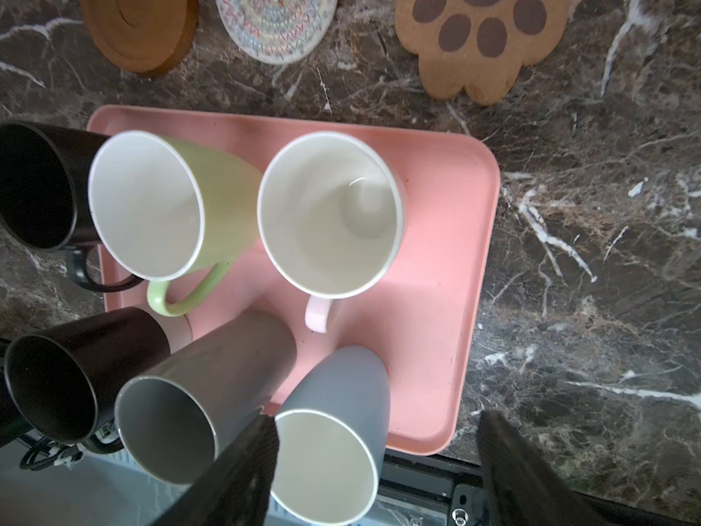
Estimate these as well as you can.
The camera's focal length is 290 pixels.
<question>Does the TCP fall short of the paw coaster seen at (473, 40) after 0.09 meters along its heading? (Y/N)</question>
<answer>Y</answer>
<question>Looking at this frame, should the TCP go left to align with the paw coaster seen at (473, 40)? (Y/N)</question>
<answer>N</answer>
